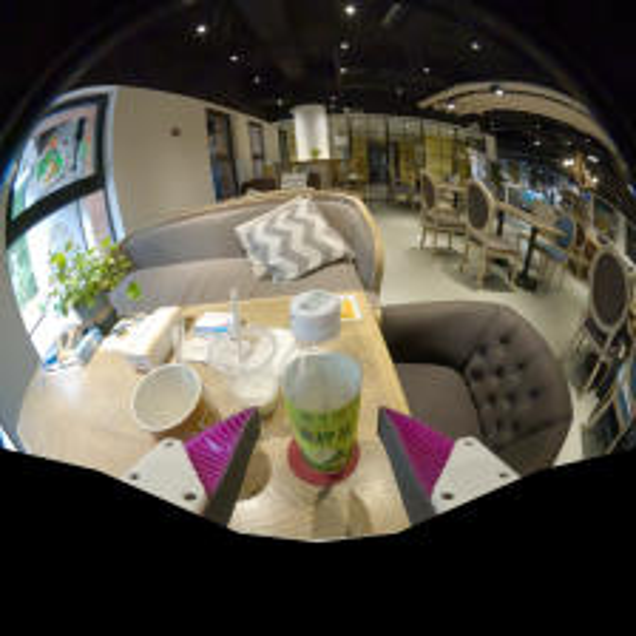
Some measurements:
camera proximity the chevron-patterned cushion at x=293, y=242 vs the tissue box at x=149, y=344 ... tissue box
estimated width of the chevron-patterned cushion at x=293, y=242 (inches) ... 13.5
